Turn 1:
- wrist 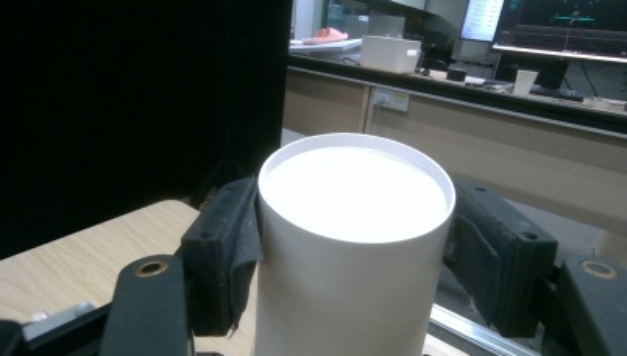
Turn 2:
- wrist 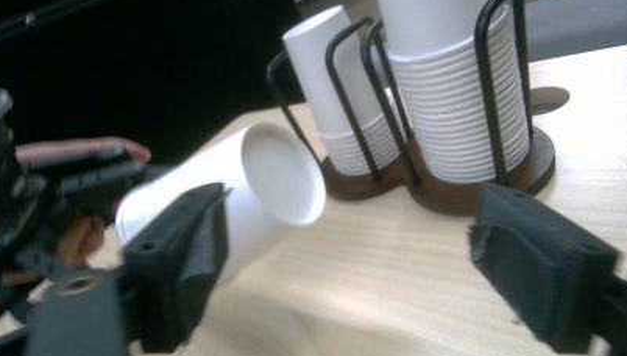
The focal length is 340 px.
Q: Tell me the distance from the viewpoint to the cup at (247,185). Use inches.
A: 5.5 inches
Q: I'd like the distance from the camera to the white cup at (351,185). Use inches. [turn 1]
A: 3.8 inches
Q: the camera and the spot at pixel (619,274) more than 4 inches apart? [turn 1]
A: no
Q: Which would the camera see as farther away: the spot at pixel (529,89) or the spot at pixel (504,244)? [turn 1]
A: the spot at pixel (529,89)
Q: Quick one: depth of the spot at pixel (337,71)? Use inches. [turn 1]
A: 44.9 inches
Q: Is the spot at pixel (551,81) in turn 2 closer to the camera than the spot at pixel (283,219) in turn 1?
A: no
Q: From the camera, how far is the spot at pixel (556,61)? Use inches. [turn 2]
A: 13.2 inches
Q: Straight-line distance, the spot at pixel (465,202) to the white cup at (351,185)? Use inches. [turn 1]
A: 1.2 inches
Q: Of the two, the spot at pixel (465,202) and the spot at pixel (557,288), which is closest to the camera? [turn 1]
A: the spot at pixel (557,288)
